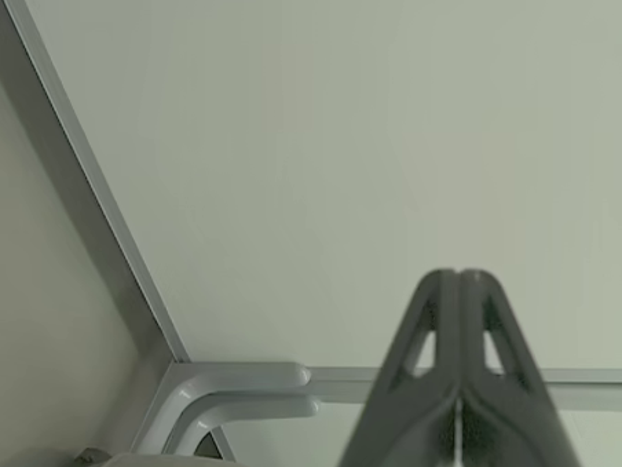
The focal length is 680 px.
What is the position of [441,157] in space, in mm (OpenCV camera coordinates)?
(126, -74, 633)

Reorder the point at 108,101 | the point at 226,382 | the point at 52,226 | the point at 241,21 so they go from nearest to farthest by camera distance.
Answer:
the point at 241,21 → the point at 108,101 → the point at 52,226 → the point at 226,382

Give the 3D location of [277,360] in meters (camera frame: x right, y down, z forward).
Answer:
(-0.039, 0.160, 0.871)

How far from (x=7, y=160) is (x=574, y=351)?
64.4 centimetres

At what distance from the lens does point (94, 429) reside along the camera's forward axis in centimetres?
85.8

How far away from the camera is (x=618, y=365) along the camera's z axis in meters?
0.75

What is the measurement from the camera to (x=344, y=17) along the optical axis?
1.882ft

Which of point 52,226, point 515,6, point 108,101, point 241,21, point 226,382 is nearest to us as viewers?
point 515,6

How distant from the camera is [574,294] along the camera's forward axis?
0.70 m

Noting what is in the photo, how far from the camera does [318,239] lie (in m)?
0.73

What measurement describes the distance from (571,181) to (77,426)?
0.62 meters

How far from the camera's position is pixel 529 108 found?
0.58m

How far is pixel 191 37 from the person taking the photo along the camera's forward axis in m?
0.62

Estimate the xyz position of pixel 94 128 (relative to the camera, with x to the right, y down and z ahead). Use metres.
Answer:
(-0.207, -0.103, 0.710)

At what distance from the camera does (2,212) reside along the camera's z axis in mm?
726

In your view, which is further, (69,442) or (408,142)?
(69,442)

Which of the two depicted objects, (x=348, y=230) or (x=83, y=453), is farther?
(x=83, y=453)

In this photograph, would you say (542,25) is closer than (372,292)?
Yes

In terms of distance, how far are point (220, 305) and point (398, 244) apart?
242 mm

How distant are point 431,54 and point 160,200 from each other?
0.33 meters

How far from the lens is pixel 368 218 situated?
698 mm

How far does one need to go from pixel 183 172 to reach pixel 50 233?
0.18 m

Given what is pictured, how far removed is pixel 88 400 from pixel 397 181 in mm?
466
